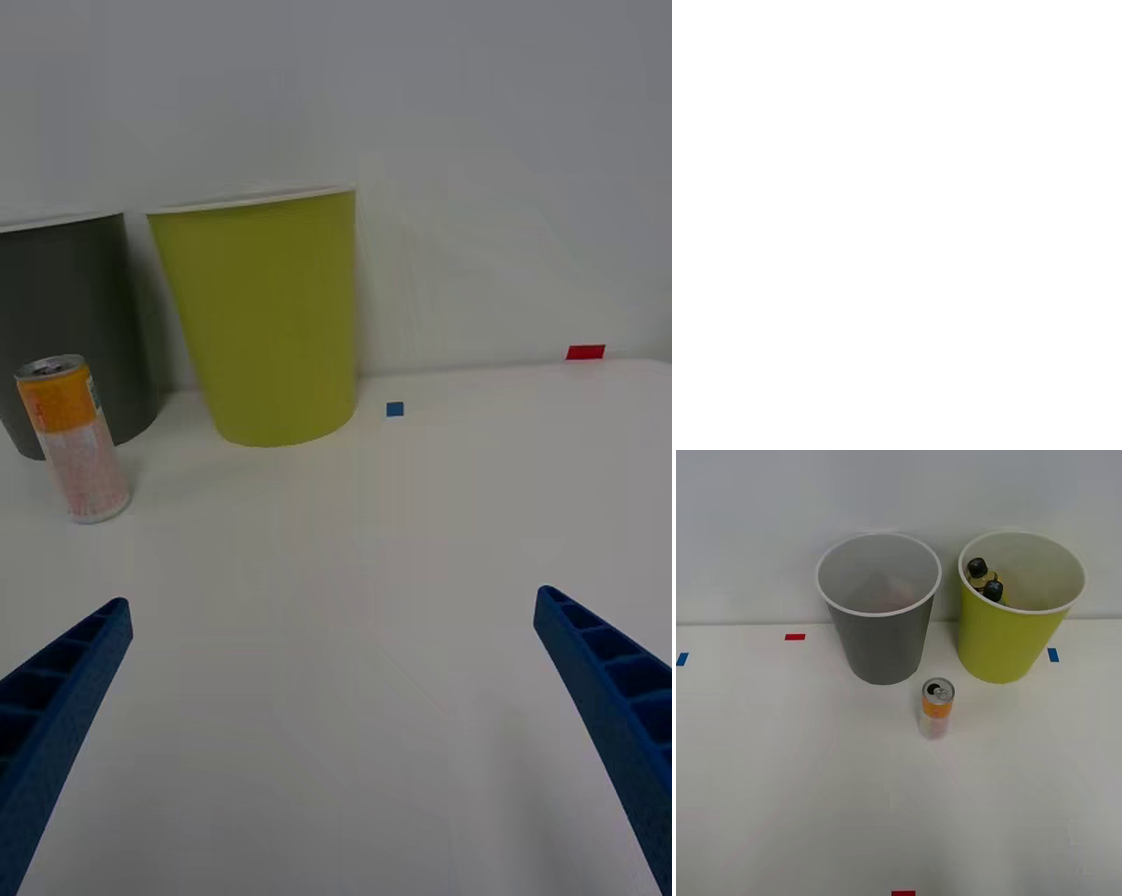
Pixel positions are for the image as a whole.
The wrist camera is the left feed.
> Compute the real length of the can at pixel (74,435). No need to be exact.
138 mm
> Could you estimate how far the can at pixel (74,435) is from the camera? No need to be exact.
424 mm
